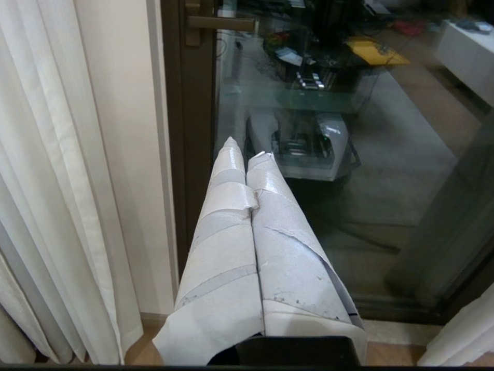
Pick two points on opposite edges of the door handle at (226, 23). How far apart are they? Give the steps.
True size ~ 11.8 cm
Edge pixels: (186, 23), (254, 23)
Size in pixels = 254 - 186 = 68 px
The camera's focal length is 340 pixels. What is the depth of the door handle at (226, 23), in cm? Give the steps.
Depth = focal length * true size / size in pixels = 340 * 11.8 / 68 = 59.0 cm
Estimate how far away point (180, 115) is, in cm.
74.5
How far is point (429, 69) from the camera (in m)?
0.671
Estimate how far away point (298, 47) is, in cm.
65.5
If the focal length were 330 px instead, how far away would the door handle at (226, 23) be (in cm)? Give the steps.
Depth = focal length * true size / size in pixels = 330 * 11.8 / 68 = 57.3 cm
